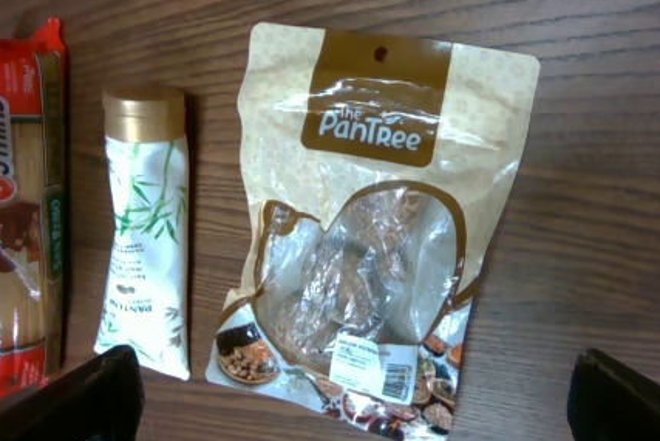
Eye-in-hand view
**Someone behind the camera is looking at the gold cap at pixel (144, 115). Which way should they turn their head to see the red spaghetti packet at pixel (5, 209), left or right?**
Left.

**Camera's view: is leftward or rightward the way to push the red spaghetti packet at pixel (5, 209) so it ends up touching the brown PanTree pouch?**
Rightward.

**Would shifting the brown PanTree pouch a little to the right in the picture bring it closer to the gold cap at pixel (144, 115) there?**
No.

